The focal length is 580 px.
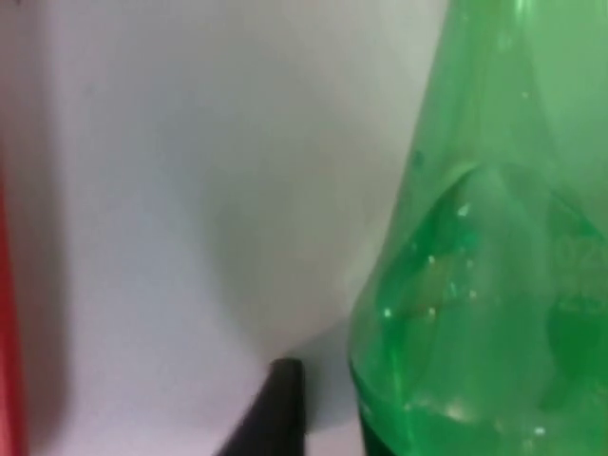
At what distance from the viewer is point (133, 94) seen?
3.88 inches

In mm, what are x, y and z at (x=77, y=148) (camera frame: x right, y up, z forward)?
(-39, 15, 100)

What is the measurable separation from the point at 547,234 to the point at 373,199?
33 millimetres

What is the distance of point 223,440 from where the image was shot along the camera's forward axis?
12.1 cm

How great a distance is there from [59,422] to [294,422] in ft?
0.172

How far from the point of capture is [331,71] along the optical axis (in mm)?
101

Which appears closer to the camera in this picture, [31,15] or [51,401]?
[31,15]

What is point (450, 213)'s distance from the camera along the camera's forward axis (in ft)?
0.352

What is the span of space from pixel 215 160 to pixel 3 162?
0.035m

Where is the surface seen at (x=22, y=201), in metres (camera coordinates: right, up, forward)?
(-0.049, 0.006, 0.102)

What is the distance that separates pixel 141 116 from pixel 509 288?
0.074m

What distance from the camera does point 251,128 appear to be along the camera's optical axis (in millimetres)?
102

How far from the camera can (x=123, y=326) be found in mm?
111

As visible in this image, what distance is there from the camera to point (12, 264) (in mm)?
105

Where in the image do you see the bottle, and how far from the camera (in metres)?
(495, 285), 0.111 metres

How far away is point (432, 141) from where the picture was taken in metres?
0.105
